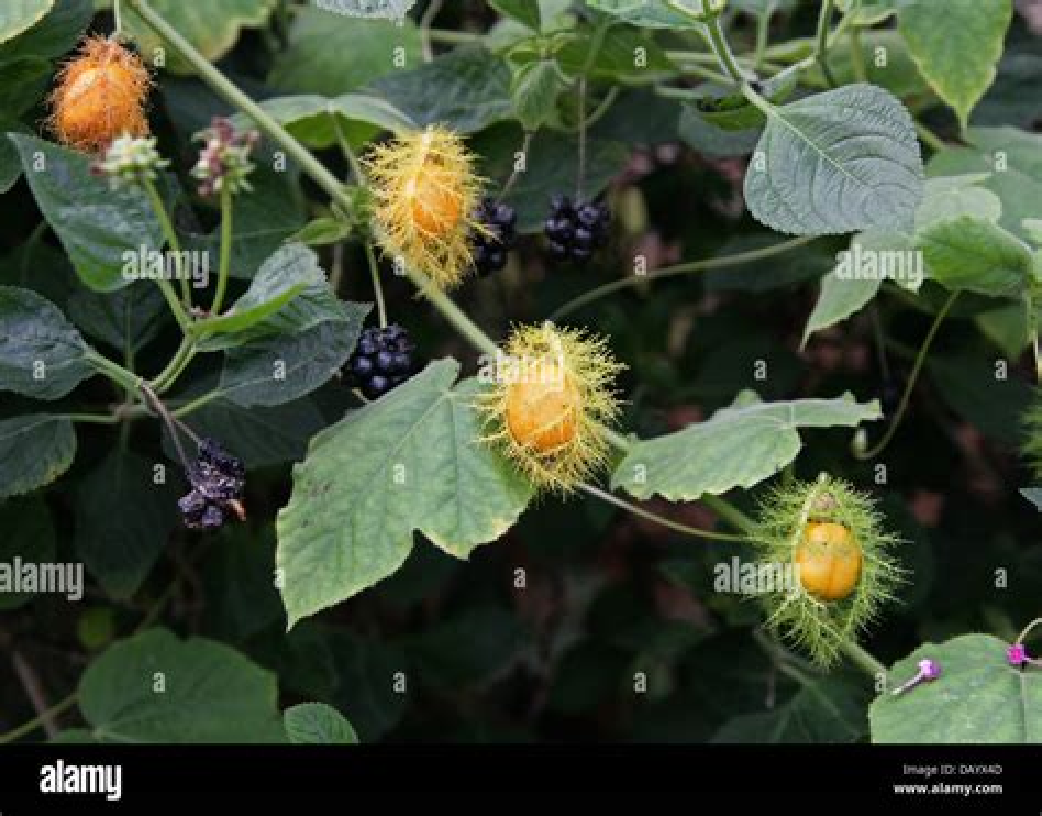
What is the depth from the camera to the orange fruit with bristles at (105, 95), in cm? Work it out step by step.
Opposite edges: (98, 36), (98, 153)
True size across the line of sight ≈ 3.3 cm
Apparent size = 153 - 36 = 117 px
Focal length ≈ 2950 px
Depth = focal length · true size / apparent size = 2950 · 3.3 / 117 = 83.2 cm
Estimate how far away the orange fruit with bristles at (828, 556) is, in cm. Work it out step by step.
Opposite edges: (828, 521), (828, 602)
True size across the line of sight ≈ 2.2 cm
Apparent size = 602 - 521 = 81 px
Depth = focal length · true size / apparent size = 2950 · 2.2 / 81 = 80.1 cm
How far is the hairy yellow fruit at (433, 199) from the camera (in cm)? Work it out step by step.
Opposite edges: (443, 126), (444, 290)
True size across the line of sight ≈ 4.8 cm
Apparent size = √((444 - 443)² + (290 - 126)²) = 164 px
Depth = focal length · true size / apparent size = 2950 · 4.8 / 164 = 86.3 cm
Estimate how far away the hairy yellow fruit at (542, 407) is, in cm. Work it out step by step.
Opposite edges: (550, 322), (550, 490)
True size across the line of sight ≈ 4.7 cm
Apparent size = 490 - 322 = 168 px
Depth = focal length · true size / apparent size = 2950 · 4.7 / 168 = 82.5 cm
